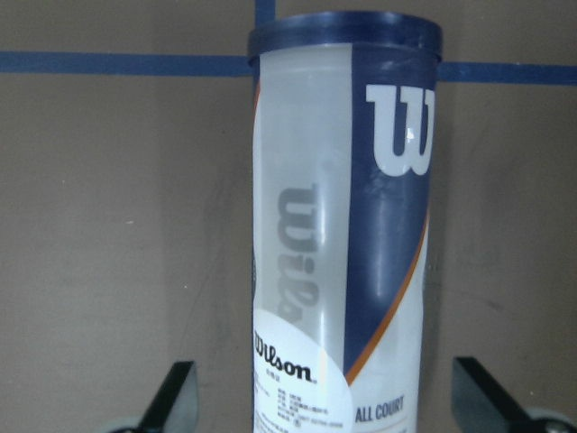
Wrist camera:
measured depth of the spot at (x=562, y=311) ... 23.5 centimeters.
distance the spot at (x=155, y=102) to the spot at (x=233, y=159) ... 4.7 centimeters.
the spot at (x=143, y=350) camera range ... 22.7 centimeters.
the spot at (x=324, y=152) z distance from camera ... 14.5 centimeters.
distance from camera to the spot at (x=130, y=44) ... 20.3 centimeters.
sensor-to-spot at (x=560, y=309) distance ... 23.5 centimeters.
